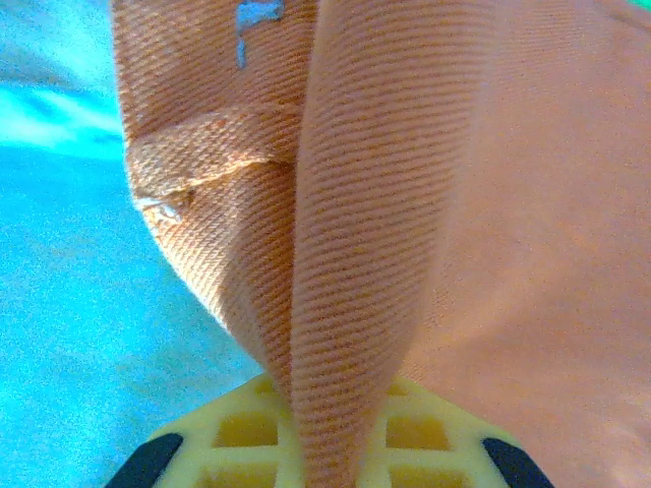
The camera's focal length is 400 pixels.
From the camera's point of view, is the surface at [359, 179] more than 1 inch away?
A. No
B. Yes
B
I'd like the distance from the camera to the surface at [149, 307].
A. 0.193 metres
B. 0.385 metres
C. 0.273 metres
C
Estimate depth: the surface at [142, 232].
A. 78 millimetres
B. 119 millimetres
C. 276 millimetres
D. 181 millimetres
C
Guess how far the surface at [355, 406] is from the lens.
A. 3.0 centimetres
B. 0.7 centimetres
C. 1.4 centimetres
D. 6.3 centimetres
D
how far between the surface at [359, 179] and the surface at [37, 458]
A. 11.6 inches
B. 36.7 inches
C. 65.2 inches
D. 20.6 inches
A
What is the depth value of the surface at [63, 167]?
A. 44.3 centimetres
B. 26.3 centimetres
B
